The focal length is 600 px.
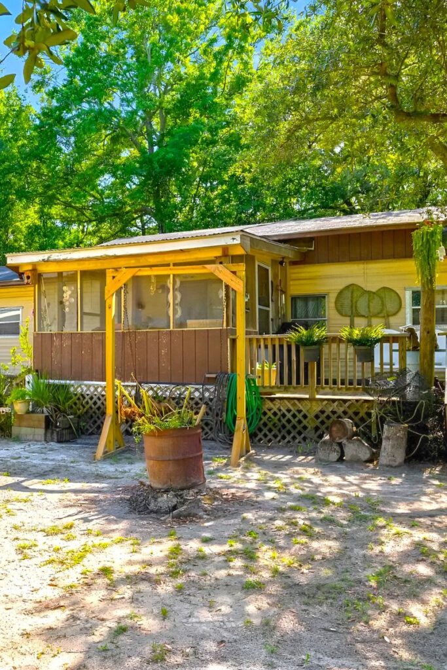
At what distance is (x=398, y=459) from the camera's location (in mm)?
7730

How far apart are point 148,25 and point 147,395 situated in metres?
22.9

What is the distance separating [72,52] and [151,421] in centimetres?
2209

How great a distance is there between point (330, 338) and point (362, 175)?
11005 millimetres

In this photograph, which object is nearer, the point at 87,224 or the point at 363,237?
the point at 363,237

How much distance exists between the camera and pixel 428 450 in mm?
7891

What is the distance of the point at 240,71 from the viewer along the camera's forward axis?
24969 mm

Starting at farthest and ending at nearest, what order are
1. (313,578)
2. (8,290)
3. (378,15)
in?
(8,290), (378,15), (313,578)

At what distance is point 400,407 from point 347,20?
16.3ft

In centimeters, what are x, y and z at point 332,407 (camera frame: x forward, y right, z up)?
(920, 165, -110)

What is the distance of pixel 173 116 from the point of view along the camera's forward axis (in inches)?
966

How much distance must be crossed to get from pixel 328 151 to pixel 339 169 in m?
0.36

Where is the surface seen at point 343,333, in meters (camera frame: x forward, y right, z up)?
(8.66, 1.72, 0.02)

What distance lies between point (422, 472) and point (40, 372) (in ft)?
24.5

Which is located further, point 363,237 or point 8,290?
point 8,290

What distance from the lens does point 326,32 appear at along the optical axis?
8.38m

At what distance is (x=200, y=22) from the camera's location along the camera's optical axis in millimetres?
23312

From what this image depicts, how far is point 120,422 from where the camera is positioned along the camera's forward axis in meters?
9.02

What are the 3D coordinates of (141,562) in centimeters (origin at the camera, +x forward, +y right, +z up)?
(434, -59, -163)

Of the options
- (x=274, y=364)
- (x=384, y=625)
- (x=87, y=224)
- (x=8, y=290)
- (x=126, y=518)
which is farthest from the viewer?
(x=87, y=224)

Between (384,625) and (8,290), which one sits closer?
(384,625)

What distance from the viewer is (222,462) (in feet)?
26.9

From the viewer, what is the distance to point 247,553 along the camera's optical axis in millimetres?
4488
